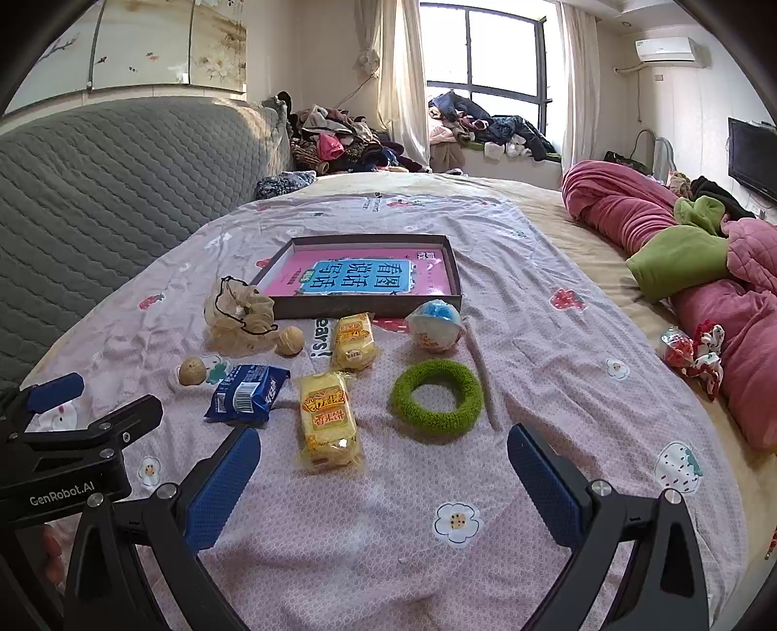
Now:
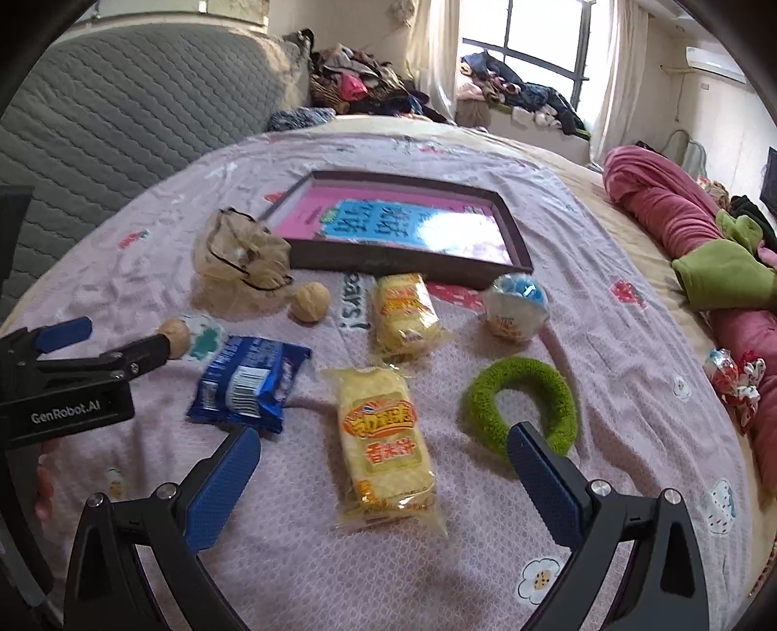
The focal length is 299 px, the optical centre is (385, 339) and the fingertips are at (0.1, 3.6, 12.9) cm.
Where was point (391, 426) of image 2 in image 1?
[331, 404]
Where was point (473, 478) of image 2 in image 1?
[395, 443]
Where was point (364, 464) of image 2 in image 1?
[312, 426]
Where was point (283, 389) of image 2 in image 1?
[270, 396]
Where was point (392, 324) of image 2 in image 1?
[341, 348]
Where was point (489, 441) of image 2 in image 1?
[407, 418]
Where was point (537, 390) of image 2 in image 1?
[453, 383]
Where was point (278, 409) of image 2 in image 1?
[266, 407]
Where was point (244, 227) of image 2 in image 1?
[239, 290]
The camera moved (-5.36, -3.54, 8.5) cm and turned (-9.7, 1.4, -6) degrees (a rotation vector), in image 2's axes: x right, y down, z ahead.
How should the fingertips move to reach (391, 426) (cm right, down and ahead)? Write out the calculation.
In image 1: (331, 404)
Lens distortion: small
With the camera's turn undone = (331, 404) rotated by (9.7, -1.4, 6) degrees = (321, 346)
Shift in y = 346 - 426 = -80 px
Pixels from centre = 346 - 339 = 7 px
Depth = (focal length * move down - pixels from centre * move ahead) / shift = (299 * (-3.54) - 7 * 8.5) / (-80) = (-1058.46 - 59.5) / (-80) = -1117.96 / (-80) = 14.0 cm
Right of the camera = (x - centre x) * depth / focal length = (391 - 385) * 14.0 / 299 = 0.3 cm
Down from the camera = (y - centre y) * depth / focal length = (426 - 339) * 14.0 / 299 = 4.1 cm
From the fingertips = (right, down, depth) - fingertips = (0.3, 4.1, 14.0) - (0.1, 3.6, 12.9) = (0.2, 0.5, 1.1) cm
Would closing now pinch that exact spot? maybe
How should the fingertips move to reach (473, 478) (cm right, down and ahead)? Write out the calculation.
In image 1: (395, 443)
Lens distortion: too large to triangulate
Depth by eye ≈ 14.9 cm
Right of the camera ≈ 4.9 cm
Down from the camera ≈ 7.8 cm
From the fingertips = (right, down, depth) - fingertips = (4.9, 7.8, 14.9) - (0.1, 3.6, 12.9) = (4.8, 4.2, 2.0) cm
Would closing now pinch that exact spot? no
